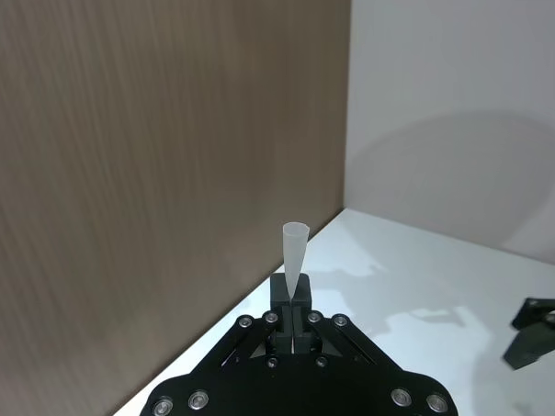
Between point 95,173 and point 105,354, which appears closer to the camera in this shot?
point 95,173

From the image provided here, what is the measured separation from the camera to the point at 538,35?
1.567ft

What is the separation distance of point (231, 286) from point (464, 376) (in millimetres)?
322

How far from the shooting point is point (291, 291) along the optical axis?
0.536ft

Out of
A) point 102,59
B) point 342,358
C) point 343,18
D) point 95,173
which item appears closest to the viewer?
point 342,358

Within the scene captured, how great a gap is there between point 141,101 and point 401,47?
0.442 metres

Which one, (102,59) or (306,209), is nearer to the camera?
(102,59)

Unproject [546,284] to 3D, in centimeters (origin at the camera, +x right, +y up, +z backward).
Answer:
(42.3, -12.0, -56.6)

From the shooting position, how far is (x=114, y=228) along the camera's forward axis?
34.8 centimetres

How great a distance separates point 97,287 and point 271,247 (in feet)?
0.989

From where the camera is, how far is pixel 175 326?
18.04 inches

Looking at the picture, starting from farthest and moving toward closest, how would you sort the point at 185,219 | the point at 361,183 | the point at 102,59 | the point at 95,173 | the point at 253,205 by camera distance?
the point at 361,183 > the point at 253,205 > the point at 185,219 > the point at 95,173 > the point at 102,59

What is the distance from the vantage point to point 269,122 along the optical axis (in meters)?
0.505

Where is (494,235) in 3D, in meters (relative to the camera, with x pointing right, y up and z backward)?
(0.390, -0.049, -0.646)

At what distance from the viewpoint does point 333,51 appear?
593 mm

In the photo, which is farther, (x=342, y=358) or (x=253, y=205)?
(x=253, y=205)

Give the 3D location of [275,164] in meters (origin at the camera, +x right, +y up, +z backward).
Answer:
(-0.004, 0.065, -0.545)

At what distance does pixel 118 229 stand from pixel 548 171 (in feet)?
1.994

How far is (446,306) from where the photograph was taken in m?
0.533

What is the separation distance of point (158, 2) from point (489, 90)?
0.483 meters

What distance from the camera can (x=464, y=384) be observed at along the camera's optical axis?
0.421 m

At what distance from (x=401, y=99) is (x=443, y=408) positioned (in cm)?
58.9

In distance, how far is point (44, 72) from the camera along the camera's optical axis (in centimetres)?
26.4
